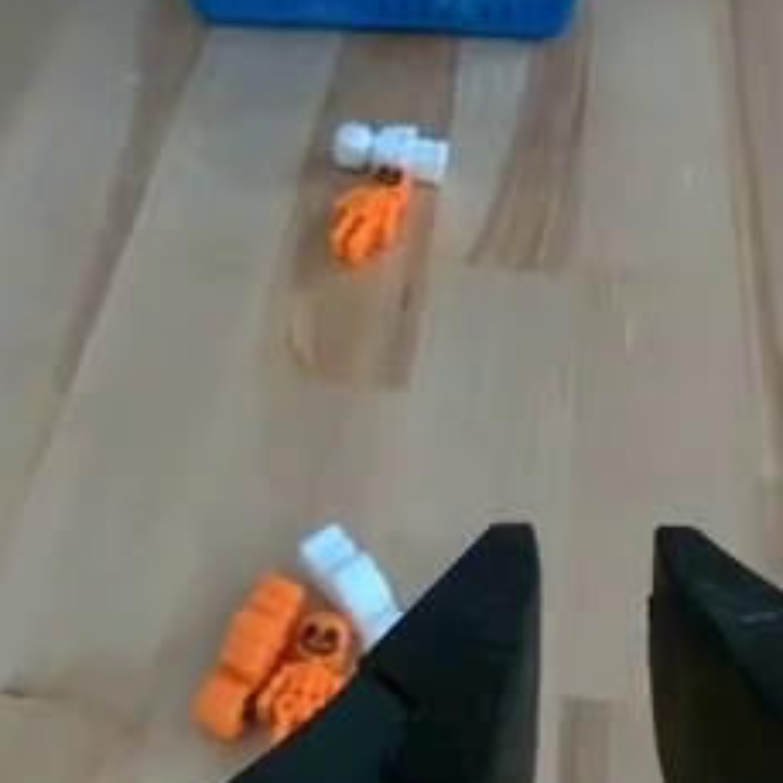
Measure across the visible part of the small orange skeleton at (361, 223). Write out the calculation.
True size ≈ 3.1 cm
Edges: (330, 245), (412, 188)
Apparent size = √((412 − 330)² + (245 − 188)²) = 100 px
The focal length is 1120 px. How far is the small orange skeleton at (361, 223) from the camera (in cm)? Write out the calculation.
Depth = focal length × true size / apparent size = 1120 × 3.1 / 100 = 34.7 cm
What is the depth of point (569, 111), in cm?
37.3
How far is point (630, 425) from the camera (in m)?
0.30
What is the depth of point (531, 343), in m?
0.31
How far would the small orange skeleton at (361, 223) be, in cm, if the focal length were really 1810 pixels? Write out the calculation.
Depth = focal length × true size / apparent size = 1810 × 3.1 / 100 = 56.1 cm
